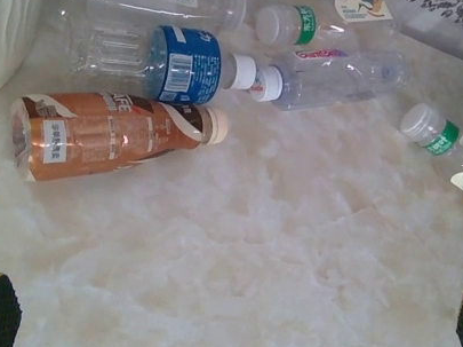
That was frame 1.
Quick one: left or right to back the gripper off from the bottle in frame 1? left
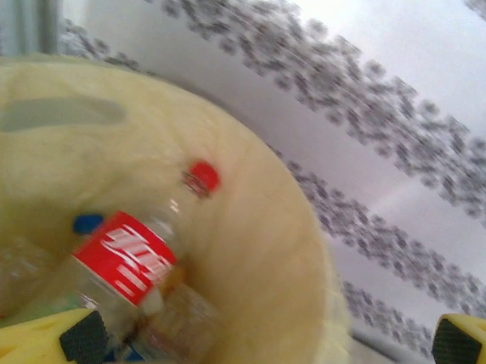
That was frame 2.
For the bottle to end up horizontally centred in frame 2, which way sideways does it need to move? right
